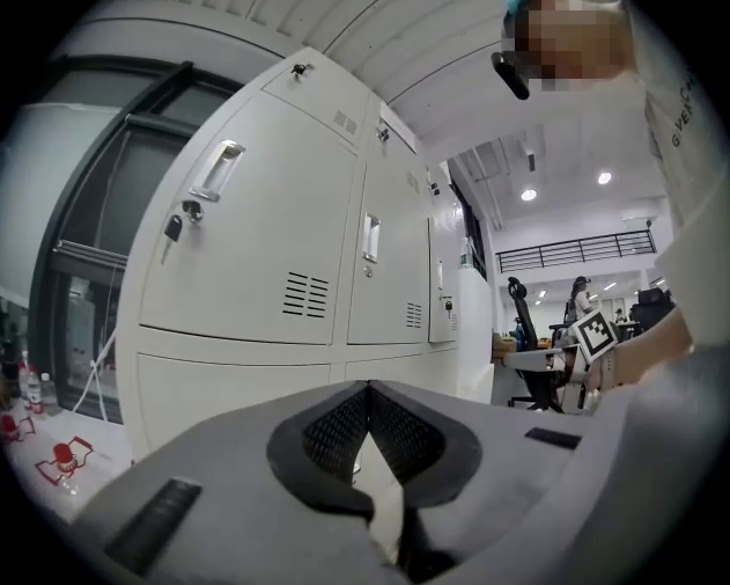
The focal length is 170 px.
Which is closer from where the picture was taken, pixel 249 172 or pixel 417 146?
pixel 249 172

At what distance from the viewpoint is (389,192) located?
423 millimetres

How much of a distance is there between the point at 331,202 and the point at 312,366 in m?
0.283

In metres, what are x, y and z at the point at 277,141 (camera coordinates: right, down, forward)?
(-0.151, -0.257, 0.226)

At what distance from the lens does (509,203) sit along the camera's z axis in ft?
14.570

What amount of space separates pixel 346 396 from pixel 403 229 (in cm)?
43.8

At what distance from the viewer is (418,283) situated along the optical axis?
0.471 m

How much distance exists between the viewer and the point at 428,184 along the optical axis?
24.39 inches

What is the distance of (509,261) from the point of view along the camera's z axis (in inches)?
202.81

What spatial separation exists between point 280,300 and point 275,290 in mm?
16

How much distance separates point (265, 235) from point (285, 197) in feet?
0.239

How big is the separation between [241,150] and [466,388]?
95.8 cm

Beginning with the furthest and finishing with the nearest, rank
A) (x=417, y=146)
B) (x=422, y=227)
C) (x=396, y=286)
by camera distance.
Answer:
(x=417, y=146)
(x=422, y=227)
(x=396, y=286)

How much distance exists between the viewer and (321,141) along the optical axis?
0.941 feet

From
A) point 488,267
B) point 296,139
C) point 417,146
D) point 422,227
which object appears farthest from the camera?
point 488,267

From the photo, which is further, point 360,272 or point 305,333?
point 360,272

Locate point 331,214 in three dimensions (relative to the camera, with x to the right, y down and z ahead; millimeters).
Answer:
(-60, -139, 295)

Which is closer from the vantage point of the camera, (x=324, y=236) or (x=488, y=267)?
(x=324, y=236)

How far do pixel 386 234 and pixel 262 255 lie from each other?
0.910 feet

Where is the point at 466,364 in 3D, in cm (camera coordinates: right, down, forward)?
(43.7, 31.0, 65.8)

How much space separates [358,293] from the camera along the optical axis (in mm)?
321

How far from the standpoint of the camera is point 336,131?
0.315 metres

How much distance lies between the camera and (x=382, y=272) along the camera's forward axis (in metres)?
0.372
